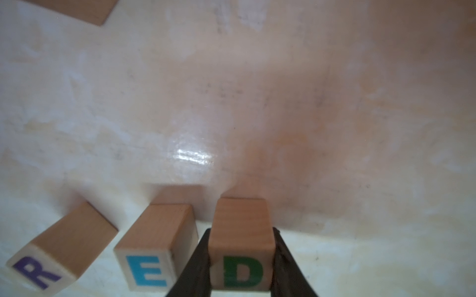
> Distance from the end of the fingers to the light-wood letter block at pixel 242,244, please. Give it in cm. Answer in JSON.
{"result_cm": 2.5}
